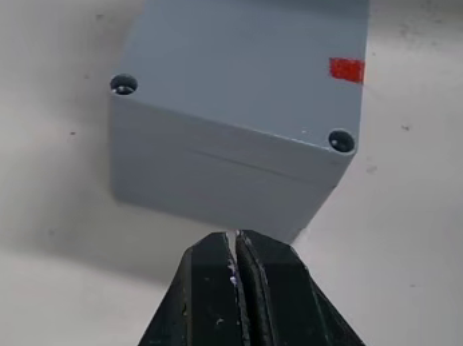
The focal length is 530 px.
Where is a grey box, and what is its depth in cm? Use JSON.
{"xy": [237, 87], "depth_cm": 14.8}
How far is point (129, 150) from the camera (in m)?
0.16
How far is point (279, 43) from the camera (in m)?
0.16
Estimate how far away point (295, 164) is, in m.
0.15
